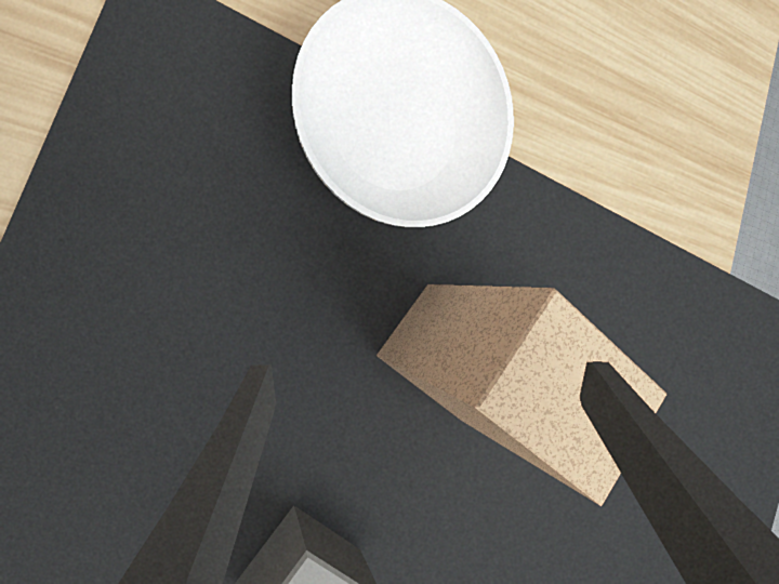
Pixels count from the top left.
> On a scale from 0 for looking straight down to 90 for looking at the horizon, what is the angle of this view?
19 degrees
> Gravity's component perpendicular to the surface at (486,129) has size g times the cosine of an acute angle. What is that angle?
48 degrees
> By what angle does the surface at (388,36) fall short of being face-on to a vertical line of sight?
37 degrees
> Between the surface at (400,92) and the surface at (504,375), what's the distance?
137 mm
